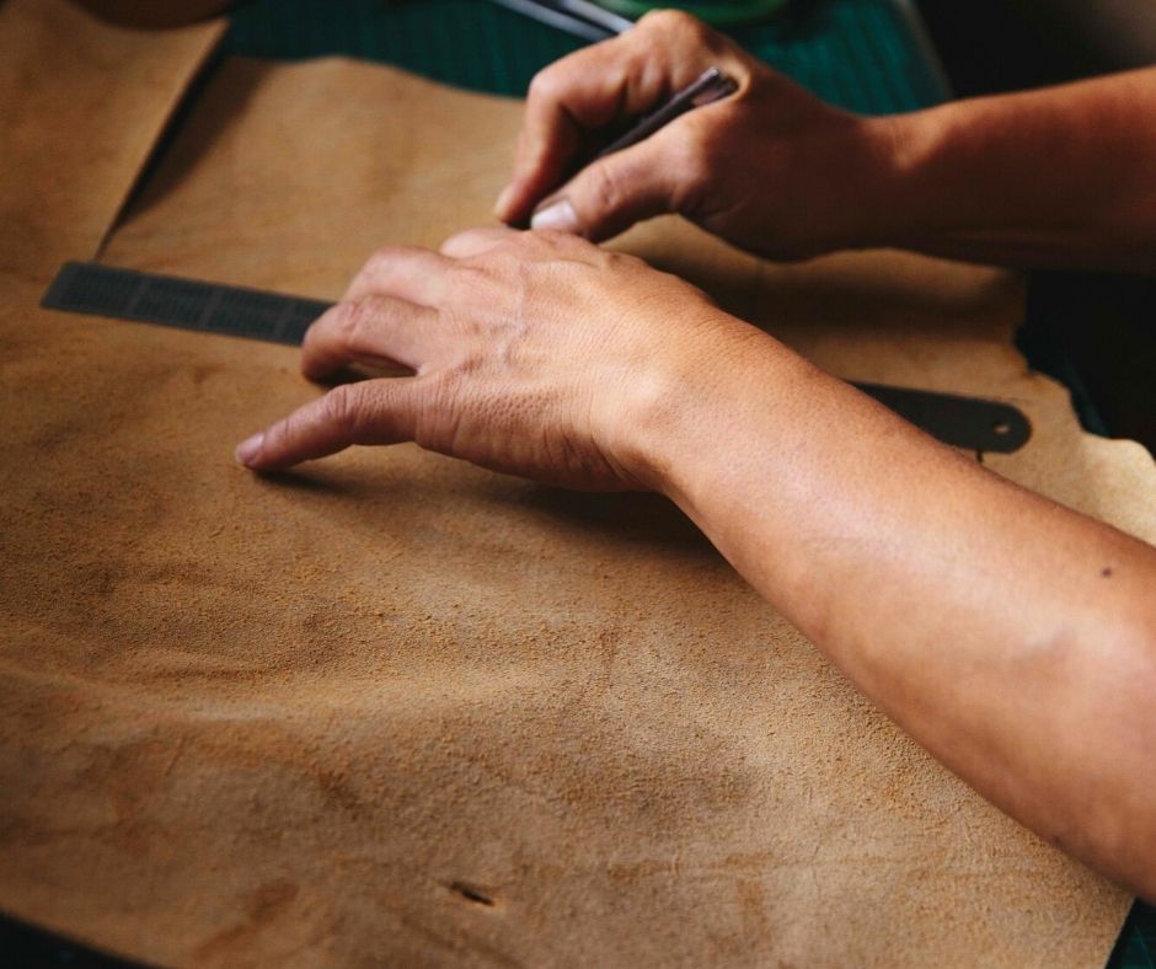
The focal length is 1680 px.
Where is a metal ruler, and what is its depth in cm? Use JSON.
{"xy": [299, 314], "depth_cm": 54.8}
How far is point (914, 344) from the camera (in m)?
0.552
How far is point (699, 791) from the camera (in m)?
0.438
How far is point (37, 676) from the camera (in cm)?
43.9
